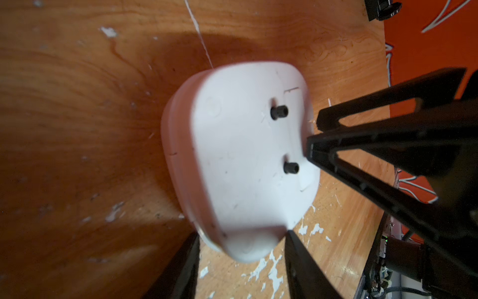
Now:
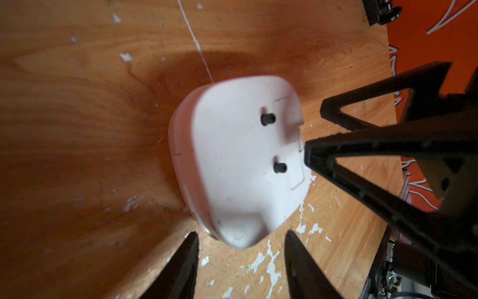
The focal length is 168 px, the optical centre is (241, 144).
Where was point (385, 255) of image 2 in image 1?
[378, 251]
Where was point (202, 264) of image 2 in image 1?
[201, 275]
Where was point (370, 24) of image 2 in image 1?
[370, 19]
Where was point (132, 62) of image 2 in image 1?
[117, 39]
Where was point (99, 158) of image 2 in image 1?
[75, 157]
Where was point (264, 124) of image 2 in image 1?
[273, 118]
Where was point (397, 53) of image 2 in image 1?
[392, 51]
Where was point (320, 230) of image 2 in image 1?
[320, 230]
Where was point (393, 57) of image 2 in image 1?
[389, 55]
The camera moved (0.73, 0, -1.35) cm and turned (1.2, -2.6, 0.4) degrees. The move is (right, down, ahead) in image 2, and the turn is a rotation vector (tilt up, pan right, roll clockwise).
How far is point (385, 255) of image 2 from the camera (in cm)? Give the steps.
In image 1: (378, 251)
Lens distortion: small, but non-square pixels can throw off triangulation
Estimated depth: about 35.4 cm
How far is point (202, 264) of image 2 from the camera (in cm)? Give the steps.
In image 1: (201, 275)
Lens distortion: small, but non-square pixels can throw off triangulation
Estimated depth: about 11.5 cm
